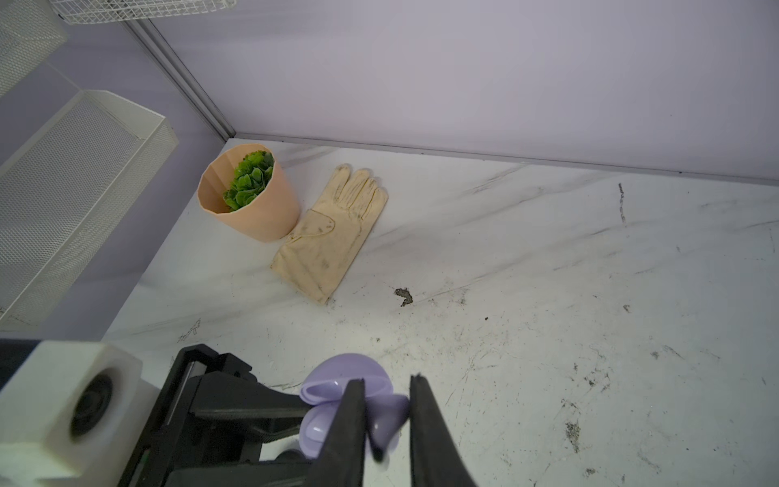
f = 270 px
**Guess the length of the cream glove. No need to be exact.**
Approx. 23 cm.

